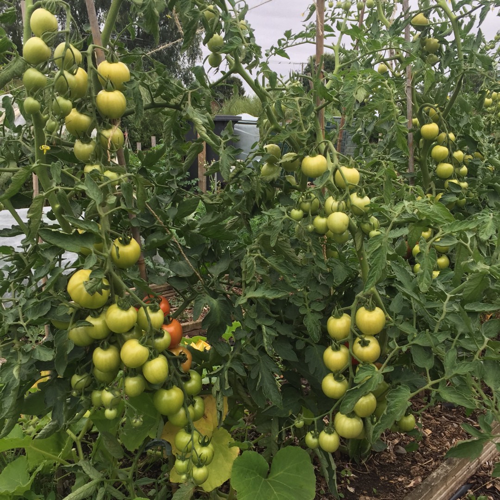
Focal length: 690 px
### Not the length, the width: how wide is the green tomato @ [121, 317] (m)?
0.05

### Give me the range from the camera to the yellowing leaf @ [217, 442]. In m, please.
1.51

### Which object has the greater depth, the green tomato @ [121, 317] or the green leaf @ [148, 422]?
green leaf

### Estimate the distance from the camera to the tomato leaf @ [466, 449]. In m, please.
1.27

